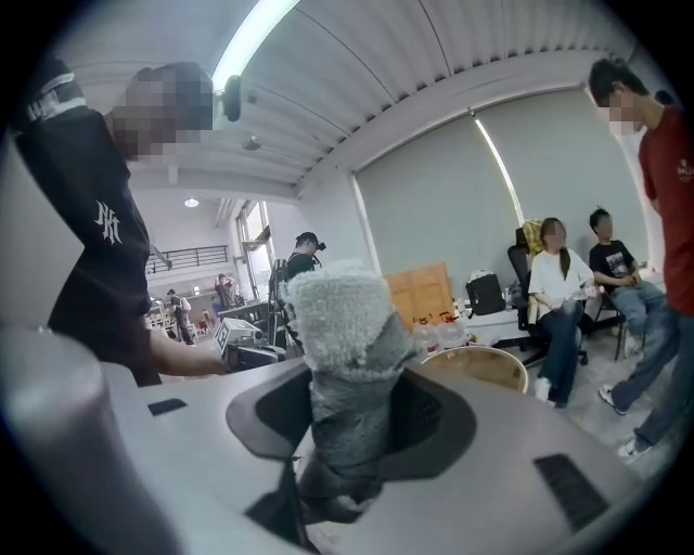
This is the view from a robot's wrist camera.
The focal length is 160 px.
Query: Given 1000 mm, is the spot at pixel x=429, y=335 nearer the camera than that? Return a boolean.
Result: false
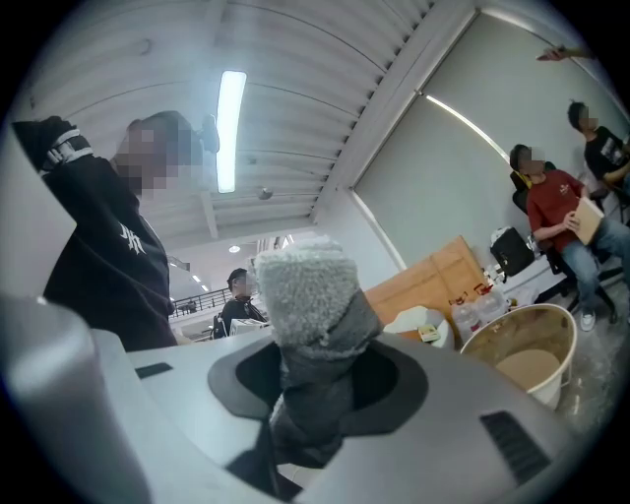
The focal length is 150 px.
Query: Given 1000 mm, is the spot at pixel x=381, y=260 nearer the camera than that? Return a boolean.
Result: false
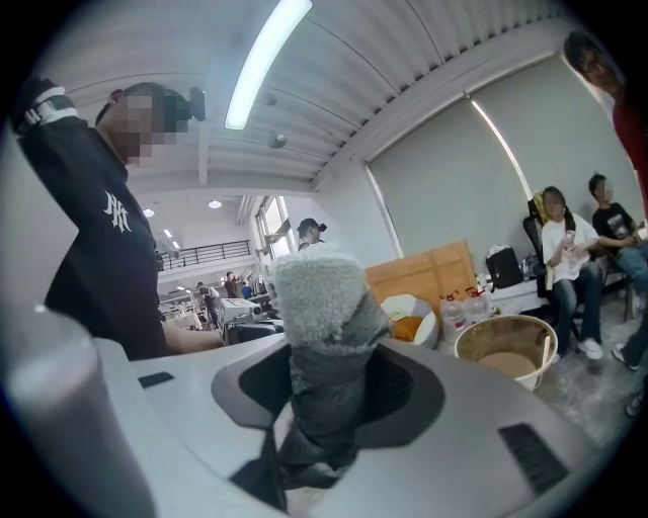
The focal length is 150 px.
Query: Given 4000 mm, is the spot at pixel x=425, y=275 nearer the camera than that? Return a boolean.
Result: true
